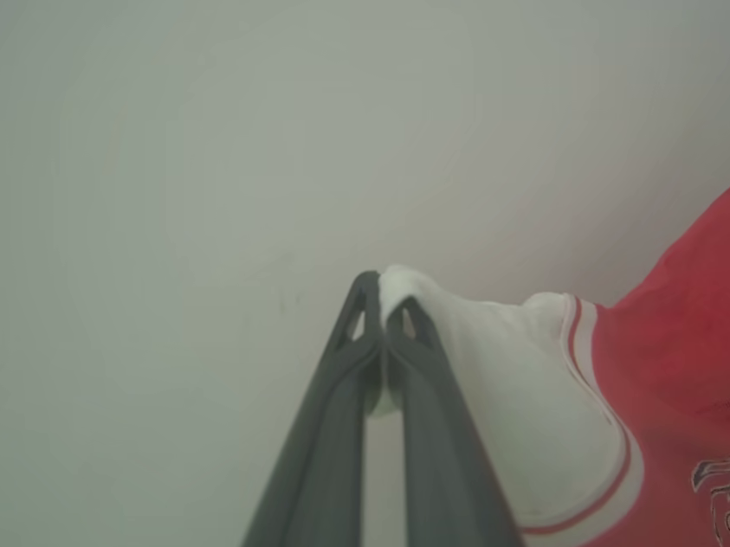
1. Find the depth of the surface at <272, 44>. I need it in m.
0.281 meters
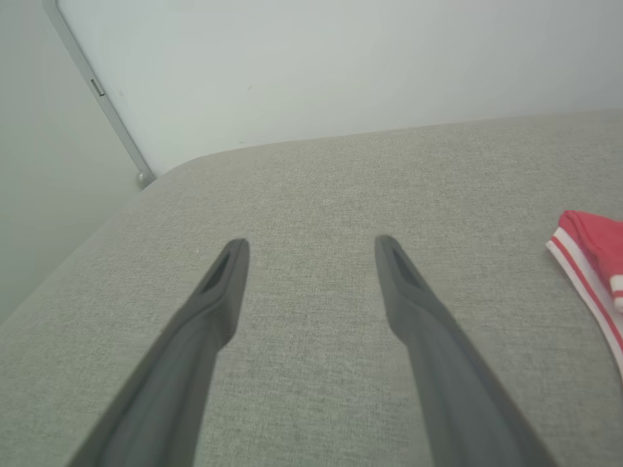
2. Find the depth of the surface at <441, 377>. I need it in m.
0.063 meters
